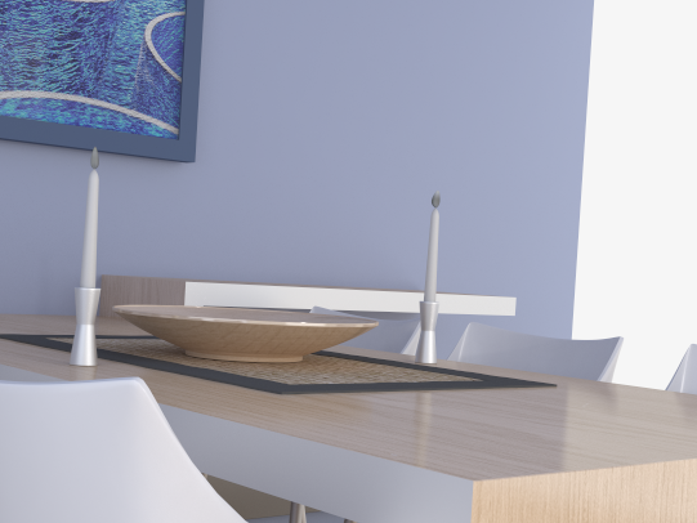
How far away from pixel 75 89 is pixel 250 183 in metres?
0.70

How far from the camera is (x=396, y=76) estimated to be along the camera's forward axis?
13.3ft

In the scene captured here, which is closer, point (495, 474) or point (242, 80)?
point (495, 474)

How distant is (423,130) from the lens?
416cm

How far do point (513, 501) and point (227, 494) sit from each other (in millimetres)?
2643

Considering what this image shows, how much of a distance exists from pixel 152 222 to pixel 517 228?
1642 mm

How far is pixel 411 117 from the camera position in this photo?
412 centimetres

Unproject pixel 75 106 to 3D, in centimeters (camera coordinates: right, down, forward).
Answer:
(-76, -43, 319)

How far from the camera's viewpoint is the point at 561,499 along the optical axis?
3.48 feet

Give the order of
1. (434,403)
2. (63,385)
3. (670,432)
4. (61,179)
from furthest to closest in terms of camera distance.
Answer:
(61,179) → (434,403) → (670,432) → (63,385)

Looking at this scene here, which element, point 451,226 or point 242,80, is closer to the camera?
point 242,80

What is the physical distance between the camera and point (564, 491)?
3.49ft

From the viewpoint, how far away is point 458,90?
168 inches

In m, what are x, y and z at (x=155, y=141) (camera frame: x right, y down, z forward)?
(-0.57, -0.35, 3.36)

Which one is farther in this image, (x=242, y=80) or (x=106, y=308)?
(x=242, y=80)

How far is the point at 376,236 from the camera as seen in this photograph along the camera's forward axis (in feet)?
13.2

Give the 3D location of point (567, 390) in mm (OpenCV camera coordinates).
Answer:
(360, 213, 1878)

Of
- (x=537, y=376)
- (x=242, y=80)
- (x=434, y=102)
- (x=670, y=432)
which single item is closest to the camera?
(x=670, y=432)

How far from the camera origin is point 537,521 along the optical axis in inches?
40.9

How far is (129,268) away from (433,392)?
186 cm

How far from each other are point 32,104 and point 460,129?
1.73 meters

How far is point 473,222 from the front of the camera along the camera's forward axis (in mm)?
4343

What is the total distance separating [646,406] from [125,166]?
2065 millimetres
